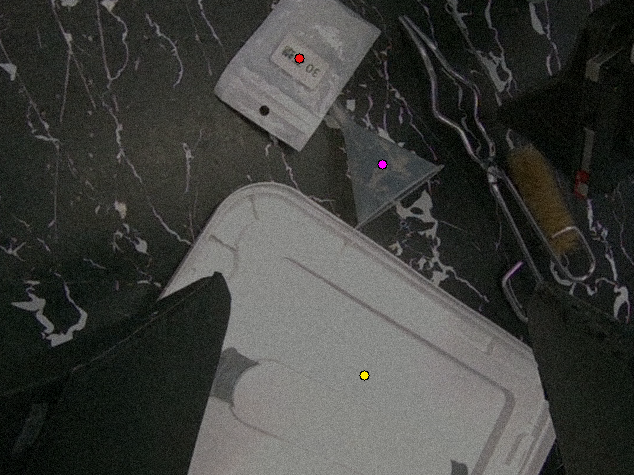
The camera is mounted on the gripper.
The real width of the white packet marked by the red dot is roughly 6 cm.
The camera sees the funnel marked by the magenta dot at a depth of 32 cm.
